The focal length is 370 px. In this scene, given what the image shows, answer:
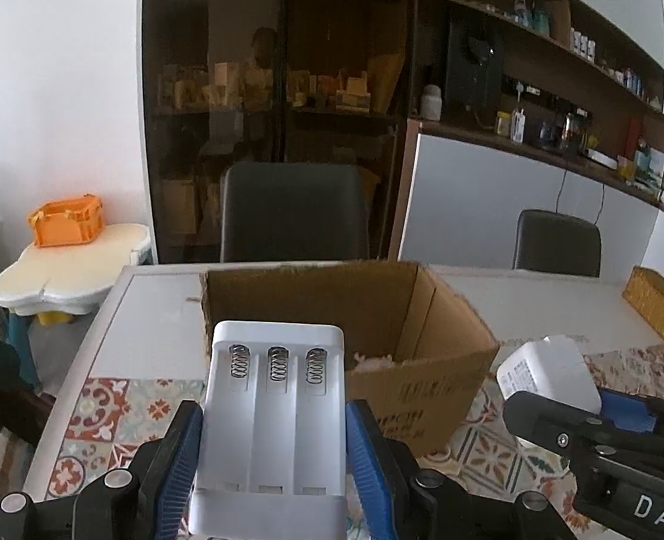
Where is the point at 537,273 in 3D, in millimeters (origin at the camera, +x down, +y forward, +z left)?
(-6, 820, -515)

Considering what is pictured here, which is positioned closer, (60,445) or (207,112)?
(60,445)

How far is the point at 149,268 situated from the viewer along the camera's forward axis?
625 mm

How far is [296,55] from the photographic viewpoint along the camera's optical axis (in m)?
1.20

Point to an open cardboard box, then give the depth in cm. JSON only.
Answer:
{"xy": [402, 328], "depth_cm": 43.8}

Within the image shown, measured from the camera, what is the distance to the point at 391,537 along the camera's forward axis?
2.38 inches

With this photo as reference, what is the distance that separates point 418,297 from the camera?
16.00 inches

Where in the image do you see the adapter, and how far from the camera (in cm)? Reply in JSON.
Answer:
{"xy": [550, 376], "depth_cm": 13.9}

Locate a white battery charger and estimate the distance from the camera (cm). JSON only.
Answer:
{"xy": [274, 435], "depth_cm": 10.6}

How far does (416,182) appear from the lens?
1.14m

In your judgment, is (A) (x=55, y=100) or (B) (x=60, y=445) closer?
(B) (x=60, y=445)

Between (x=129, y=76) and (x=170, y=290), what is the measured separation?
1147mm

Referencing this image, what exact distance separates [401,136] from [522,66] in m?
0.87

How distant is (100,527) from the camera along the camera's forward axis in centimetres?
4.5

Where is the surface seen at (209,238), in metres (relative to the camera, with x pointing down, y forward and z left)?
(-0.121, 1.279, 0.438)

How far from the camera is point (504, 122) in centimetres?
139.2

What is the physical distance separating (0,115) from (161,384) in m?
1.65

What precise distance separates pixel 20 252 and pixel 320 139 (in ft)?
4.98

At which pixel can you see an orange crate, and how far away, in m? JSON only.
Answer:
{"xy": [66, 220], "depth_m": 1.152}

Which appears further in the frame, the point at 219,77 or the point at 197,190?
the point at 197,190

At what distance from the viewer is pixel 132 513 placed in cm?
5.6
